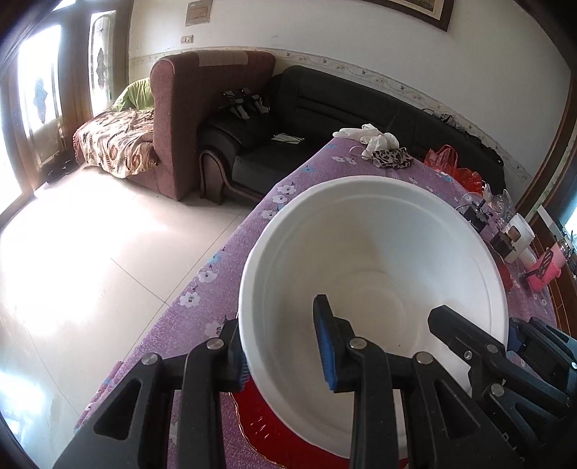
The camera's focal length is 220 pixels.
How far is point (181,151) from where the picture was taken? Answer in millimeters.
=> ~1068 mm
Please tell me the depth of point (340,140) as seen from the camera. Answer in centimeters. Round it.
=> ~51 cm
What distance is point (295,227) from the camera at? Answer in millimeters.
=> ~119 mm
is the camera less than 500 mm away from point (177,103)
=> no
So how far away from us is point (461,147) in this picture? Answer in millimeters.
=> ~1029 mm
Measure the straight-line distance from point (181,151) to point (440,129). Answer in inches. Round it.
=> ~63 in
